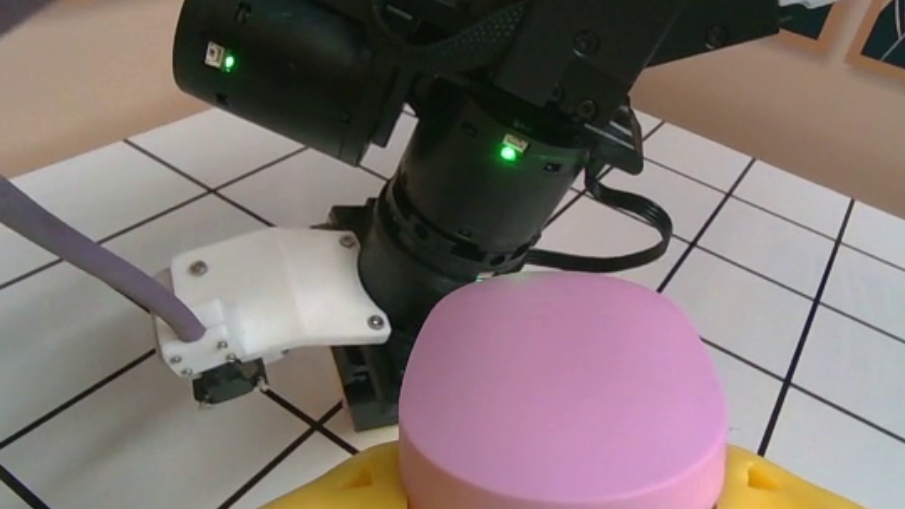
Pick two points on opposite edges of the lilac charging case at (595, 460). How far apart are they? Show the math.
Physical span ≈ 3.5 cm
Edge pixels: (399, 460), (724, 460)
Span in the image = 724 - 399 = 325 px
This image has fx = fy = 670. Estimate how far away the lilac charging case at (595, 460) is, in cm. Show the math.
Depth = focal length * physical span / span in the image = 670 * 3.5 / 325 = 7.2 cm
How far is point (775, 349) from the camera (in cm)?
44.0
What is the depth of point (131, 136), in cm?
52.1
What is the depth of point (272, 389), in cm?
34.7
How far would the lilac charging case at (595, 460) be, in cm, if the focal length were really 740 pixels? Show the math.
Depth = focal length * physical span / span in the image = 740 * 3.5 / 325 = 8.0 cm
